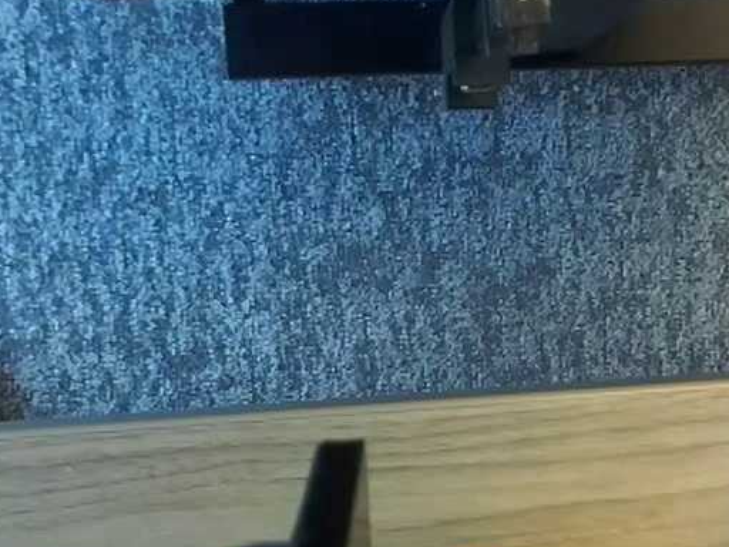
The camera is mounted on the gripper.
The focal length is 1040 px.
**Question:** Distance of the point at (257, 37) from camera < 0.8 m?
Options: Yes | No
**Answer:** No

**Question:** How far is the point at (286, 154) away from the point at (580, 84)?
Options: 0.040 m | 0.157 m | 0.314 m | 0.079 m
**Answer:** 0.314 m

**Question:** Check whether the distance from the camera to the point at (286, 154) is below 2 m.
Options: Yes | No
**Answer:** Yes

